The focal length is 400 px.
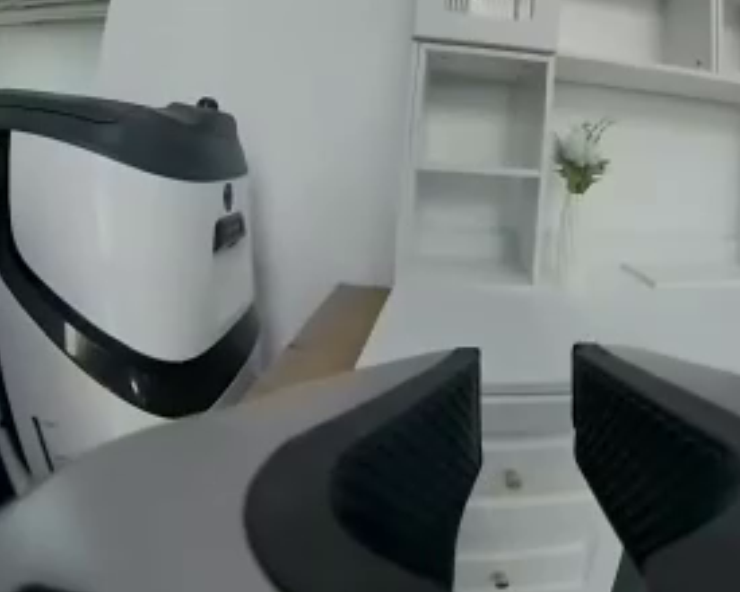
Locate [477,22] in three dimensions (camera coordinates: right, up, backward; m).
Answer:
(0.180, 0.526, -0.657)

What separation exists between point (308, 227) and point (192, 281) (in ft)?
1.487

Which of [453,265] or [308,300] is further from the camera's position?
[308,300]

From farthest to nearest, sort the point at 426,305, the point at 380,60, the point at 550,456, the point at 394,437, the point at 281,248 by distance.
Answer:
the point at 281,248 > the point at 380,60 > the point at 426,305 > the point at 550,456 > the point at 394,437

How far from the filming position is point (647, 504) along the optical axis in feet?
0.266

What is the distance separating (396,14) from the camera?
2.968ft

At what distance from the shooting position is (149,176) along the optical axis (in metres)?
0.617

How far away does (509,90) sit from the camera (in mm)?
910

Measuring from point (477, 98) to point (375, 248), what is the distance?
48.3 cm

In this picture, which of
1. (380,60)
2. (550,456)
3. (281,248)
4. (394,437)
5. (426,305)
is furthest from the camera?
(281,248)

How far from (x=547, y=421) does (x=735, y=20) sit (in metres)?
1.275

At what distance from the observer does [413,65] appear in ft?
2.382

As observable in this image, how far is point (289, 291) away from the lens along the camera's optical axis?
119.9cm

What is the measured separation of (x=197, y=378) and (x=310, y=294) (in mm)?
474

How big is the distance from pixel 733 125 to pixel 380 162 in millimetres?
1065

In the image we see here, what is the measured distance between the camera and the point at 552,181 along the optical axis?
79.7 cm

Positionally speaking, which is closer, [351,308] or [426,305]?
[426,305]

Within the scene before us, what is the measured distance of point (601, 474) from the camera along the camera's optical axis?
102 millimetres

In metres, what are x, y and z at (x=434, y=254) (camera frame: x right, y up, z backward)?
(0.164, 0.105, -1.076)

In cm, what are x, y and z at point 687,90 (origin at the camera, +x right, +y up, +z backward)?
(79.7, 49.8, -73.0)

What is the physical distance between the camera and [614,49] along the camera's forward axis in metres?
0.808

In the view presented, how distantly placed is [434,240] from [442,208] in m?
0.088

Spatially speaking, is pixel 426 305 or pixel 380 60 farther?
pixel 380 60
